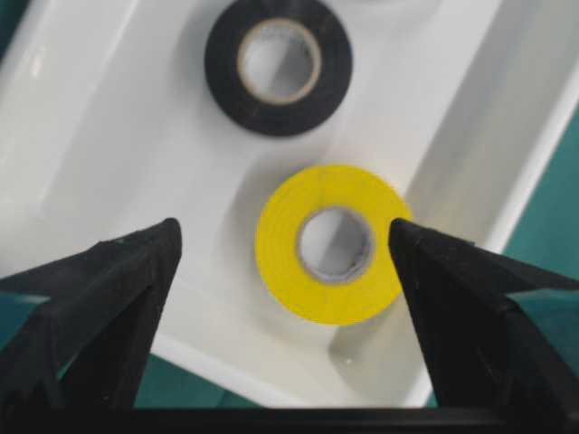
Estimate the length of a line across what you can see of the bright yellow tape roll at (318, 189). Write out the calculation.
Real size: about 7.4 cm
Edges: (320, 322), (340, 165)
Apparent size = sqrt((340 - 320)^2 + (322 - 165)^2) = 158 px
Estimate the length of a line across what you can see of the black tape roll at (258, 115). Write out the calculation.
Real size: about 6.6 cm
Edges: (205, 67), (352, 67)
Apparent size = 352 - 205 = 147 px
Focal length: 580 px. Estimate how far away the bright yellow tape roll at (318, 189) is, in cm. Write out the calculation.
Depth = focal length * real size / apparent size = 580 * 7.4 / 158 = 27.2 cm
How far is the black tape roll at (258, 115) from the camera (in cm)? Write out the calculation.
Depth = focal length * real size / apparent size = 580 * 6.6 / 147 = 26.0 cm
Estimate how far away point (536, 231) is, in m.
0.291
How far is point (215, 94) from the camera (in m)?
0.261
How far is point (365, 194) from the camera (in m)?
0.268
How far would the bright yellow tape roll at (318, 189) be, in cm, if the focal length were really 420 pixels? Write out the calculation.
Depth = focal length * real size / apparent size = 420 * 7.4 / 158 = 19.7 cm
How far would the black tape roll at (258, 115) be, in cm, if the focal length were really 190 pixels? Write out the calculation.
Depth = focal length * real size / apparent size = 190 * 6.6 / 147 = 8.5 cm
